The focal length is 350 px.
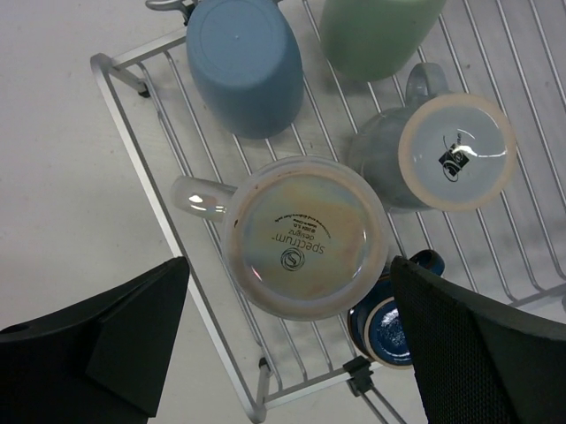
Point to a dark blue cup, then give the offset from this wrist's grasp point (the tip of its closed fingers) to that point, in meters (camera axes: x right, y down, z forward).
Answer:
(390, 327), offset (0.065, 0.052, 0.069)

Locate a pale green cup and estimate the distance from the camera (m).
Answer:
(376, 31), 0.200 m

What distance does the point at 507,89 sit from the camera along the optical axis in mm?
324

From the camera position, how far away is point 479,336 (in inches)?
3.05

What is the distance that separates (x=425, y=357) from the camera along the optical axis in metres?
0.11

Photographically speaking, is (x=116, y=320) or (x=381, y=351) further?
(x=381, y=351)

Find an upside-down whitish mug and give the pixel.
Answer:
(305, 237)

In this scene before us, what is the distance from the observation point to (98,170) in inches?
13.30

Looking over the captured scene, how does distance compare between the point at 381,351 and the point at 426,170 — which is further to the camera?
the point at 381,351

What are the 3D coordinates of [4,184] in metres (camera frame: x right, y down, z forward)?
(-0.283, -0.033, 0.341)

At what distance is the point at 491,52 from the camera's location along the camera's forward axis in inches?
12.63

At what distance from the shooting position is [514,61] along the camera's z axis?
32.1 centimetres

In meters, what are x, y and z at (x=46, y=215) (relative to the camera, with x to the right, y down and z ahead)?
(-0.243, -0.002, 0.343)

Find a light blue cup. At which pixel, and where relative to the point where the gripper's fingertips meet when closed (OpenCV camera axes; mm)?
[245,62], offset (-21, -97, 28)

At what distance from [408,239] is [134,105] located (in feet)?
0.97

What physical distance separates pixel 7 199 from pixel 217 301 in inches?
9.18

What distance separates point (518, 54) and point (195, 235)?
351 mm

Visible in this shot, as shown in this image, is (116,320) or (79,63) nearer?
(116,320)

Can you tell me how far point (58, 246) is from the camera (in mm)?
346

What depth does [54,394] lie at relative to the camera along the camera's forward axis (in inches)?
2.67

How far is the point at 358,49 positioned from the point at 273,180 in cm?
11.9
